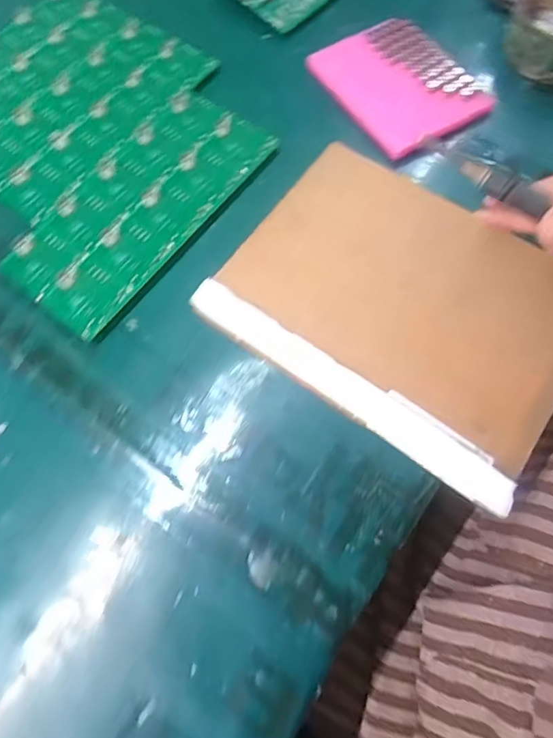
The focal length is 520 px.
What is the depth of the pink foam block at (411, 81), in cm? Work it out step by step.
Edge pixels: (305, 61), (495, 104)
True span ≈ 17.7 cm
Span in the image = √((495 − 305)² + (104 − 61)²) = 195 px
Depth = focal length × true span ÷ span in the image = 520 × 17.7 ÷ 195 = 47.2 cm
